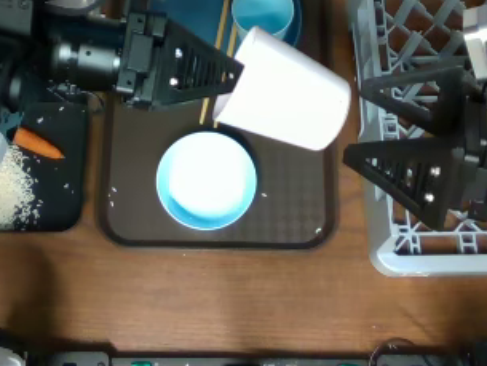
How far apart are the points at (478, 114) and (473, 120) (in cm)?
1.1
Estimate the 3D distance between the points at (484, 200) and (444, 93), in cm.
10.9
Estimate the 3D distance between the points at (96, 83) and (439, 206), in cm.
25.3
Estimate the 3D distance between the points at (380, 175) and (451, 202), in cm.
4.9
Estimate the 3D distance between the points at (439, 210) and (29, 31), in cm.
30.0
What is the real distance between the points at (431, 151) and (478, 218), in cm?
6.9
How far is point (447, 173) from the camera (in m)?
0.47
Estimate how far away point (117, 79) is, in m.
0.50
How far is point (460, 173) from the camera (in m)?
0.46
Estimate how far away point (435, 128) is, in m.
0.59
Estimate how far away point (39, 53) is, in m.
0.49
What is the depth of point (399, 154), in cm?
48.4
